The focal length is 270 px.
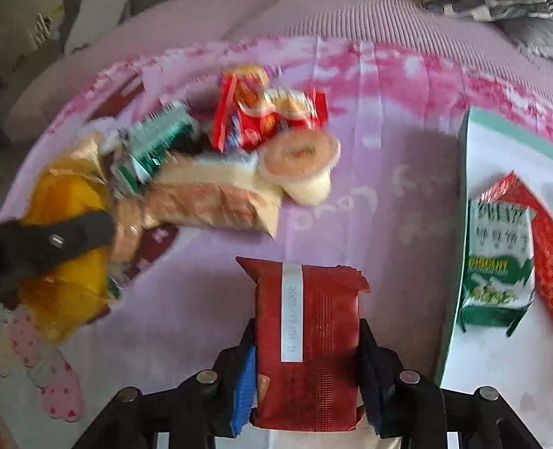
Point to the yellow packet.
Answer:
[64, 206]

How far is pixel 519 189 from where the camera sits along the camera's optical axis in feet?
0.44

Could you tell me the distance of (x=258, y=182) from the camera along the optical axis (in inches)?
5.96

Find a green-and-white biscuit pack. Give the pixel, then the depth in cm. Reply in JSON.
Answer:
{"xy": [499, 261], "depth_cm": 10.0}

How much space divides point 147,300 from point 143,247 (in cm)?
3.9

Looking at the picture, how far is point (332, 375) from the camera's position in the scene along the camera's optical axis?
88mm

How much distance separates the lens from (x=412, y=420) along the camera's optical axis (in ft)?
0.17

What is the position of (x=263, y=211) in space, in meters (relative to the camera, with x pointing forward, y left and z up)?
(0.148, 0.007, 0.007)

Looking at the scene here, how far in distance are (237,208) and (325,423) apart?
115 mm

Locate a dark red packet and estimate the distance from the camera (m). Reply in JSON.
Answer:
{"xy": [309, 340], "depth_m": 0.094}

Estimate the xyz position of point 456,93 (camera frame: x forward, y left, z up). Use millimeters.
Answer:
(197, -165, 132)

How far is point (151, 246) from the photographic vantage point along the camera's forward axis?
0.575ft

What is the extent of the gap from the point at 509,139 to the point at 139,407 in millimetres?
266

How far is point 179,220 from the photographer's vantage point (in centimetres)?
17.2

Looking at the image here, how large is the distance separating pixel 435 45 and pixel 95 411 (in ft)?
1.68

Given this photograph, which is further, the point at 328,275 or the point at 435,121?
the point at 435,121

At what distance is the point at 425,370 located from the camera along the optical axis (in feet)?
0.36

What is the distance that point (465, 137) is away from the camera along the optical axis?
139 mm

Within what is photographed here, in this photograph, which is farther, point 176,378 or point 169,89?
point 169,89

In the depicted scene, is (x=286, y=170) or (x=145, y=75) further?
(x=145, y=75)
